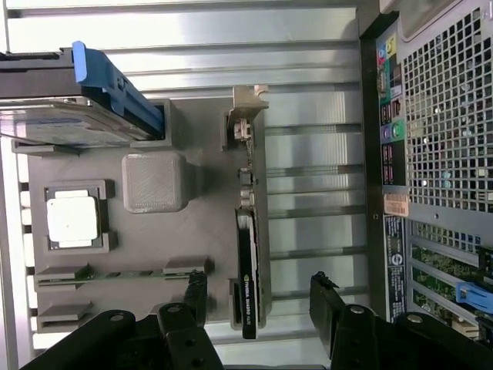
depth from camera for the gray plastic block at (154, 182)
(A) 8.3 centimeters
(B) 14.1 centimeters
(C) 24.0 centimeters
(B) 14.1 centimeters
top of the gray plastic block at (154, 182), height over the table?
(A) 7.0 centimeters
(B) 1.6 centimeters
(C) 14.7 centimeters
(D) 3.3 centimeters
(C) 14.7 centimeters
